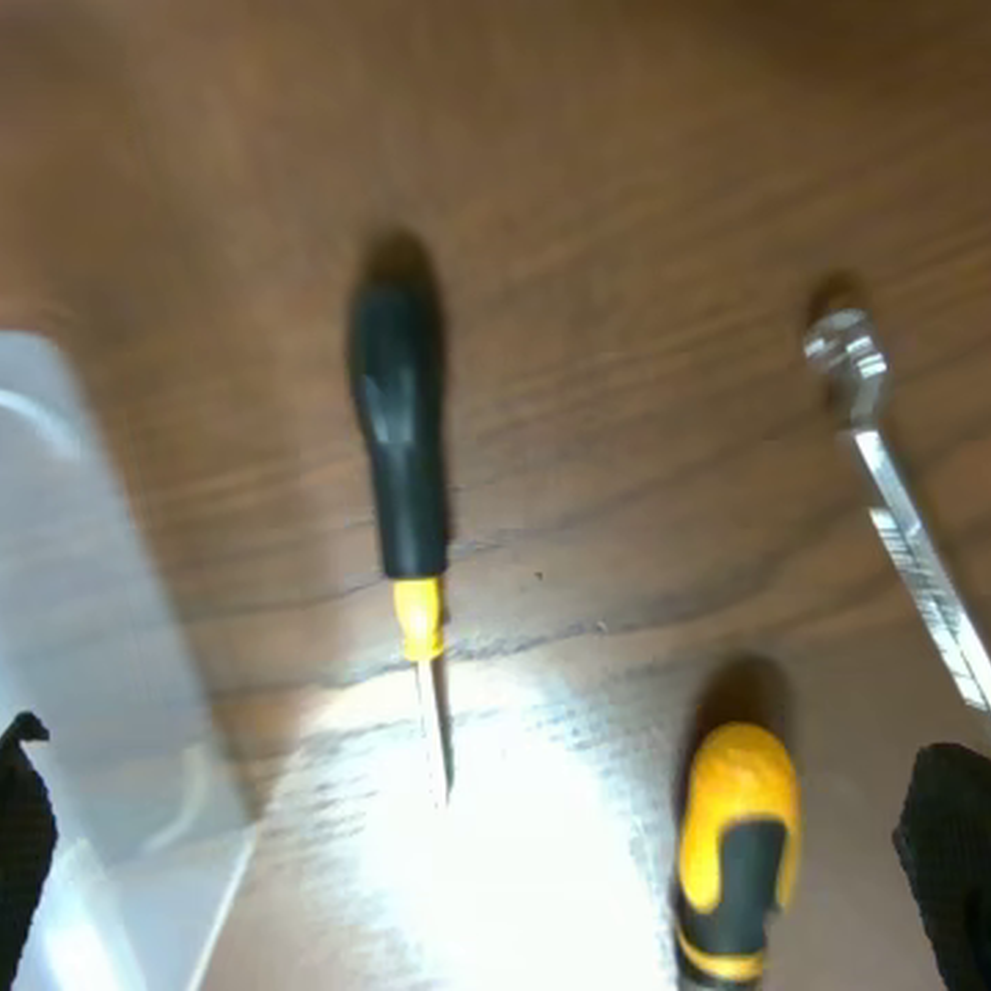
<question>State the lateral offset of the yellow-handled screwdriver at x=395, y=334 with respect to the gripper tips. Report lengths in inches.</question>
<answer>Left: 0.7 in</answer>
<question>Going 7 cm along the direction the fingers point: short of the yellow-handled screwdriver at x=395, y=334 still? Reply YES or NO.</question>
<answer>YES</answer>
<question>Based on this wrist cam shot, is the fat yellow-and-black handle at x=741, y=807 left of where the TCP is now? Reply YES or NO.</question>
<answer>NO</answer>
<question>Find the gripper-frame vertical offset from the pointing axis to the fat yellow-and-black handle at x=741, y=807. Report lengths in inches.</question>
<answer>Down: 3.6 in</answer>
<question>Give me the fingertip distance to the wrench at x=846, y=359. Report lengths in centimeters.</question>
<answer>Approximately 17.3 cm</answer>
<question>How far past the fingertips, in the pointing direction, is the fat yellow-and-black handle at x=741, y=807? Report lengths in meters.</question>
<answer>Approximately 0.098 m</answer>
